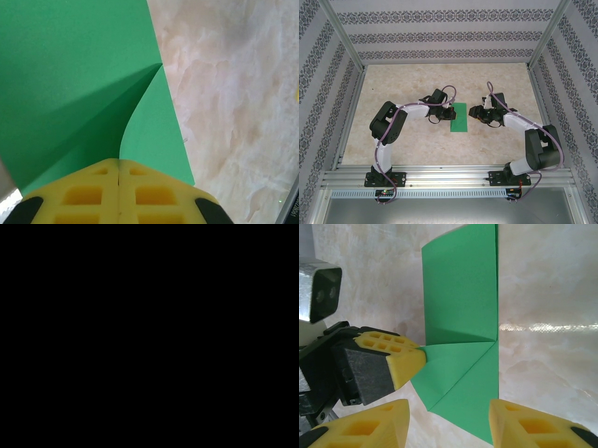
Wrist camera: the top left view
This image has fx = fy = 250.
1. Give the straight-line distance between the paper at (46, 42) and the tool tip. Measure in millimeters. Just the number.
58
